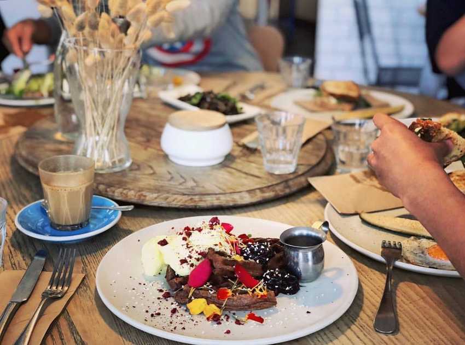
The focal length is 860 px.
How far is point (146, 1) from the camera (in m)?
1.179
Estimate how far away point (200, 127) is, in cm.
128.9
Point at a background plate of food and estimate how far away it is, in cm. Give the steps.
Position in the image: (342, 101)
Opposite edges: (272, 99), (412, 104)
Size in pixels = √((412 − 272)² + (104 − 99)²) = 140 px
Physical size ≈ 27.0 cm
Depth = focal length × physical size / size in pixels = 860 × 27.0 / 140 = 165.9 cm
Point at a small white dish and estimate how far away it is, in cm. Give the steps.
Position in the image: (193, 89)
Opposite edges: (159, 92), (257, 114)
Size in pixels = √((257 − 159)² + (114 − 92)²) = 100 px
Physical size ≈ 18.7 cm
Depth = focal length × physical size / size in pixels = 860 × 18.7 / 100 = 160.8 cm
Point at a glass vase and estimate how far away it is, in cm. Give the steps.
Position in the image: (102, 100)
Opposite edges: (97, 48), (108, 171)
Size in pixels = √((108 − 97)² + (171 − 48)²) = 123 px
Physical size ≈ 18.4 cm
Depth = focal length × physical size / size in pixels = 860 × 18.4 / 123 = 128.7 cm
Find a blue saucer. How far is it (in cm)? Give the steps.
Position in the image: (45, 232)
Opposite edges: (17, 226), (120, 217)
Size in pixels = √((120 − 17)² + (226 − 217)²) = 103 px
Physical size ≈ 13.8 cm
Depth = focal length × physical size / size in pixels = 860 × 13.8 / 103 = 115.2 cm
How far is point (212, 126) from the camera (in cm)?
129.3
